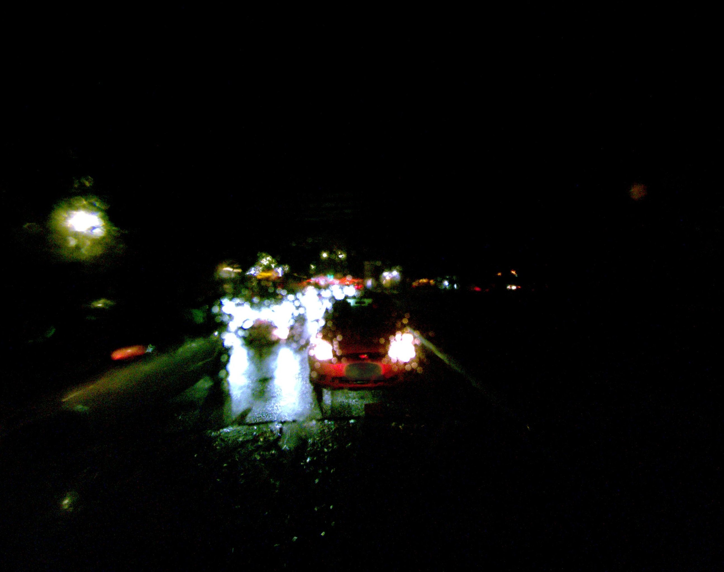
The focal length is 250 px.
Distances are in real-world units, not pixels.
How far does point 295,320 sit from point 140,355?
21.9 ft

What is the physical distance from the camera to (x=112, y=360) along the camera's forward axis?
2562 mm

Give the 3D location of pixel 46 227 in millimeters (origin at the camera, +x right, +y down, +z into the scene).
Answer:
(-12024, -2325, 9636)

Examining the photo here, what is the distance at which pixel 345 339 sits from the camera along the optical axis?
12.7 ft

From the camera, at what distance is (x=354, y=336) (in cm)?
395

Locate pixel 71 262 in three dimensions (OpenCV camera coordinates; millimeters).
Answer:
(-12012, -1102, 10474)

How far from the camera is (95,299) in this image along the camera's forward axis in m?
11.4

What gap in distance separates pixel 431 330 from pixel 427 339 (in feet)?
4.18

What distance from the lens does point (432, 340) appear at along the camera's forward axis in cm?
678

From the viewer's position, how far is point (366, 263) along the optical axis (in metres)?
41.8

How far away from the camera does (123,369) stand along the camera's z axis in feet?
7.89

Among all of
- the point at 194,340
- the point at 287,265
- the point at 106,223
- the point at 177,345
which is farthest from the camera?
the point at 287,265

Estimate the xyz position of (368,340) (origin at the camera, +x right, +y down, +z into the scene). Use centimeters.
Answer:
(8, 77, 385)

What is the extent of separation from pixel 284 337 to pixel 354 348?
541 cm

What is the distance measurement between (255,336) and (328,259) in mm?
72480

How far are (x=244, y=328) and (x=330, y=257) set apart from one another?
72955mm

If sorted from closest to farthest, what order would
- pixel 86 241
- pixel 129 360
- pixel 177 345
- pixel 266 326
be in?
pixel 129 360
pixel 177 345
pixel 266 326
pixel 86 241

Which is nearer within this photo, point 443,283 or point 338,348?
point 338,348

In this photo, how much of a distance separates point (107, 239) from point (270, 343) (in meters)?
10.7

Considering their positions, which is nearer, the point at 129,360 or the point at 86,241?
the point at 129,360

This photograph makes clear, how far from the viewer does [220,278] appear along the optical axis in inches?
853

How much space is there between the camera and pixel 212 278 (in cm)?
2067

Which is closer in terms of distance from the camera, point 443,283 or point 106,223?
point 106,223
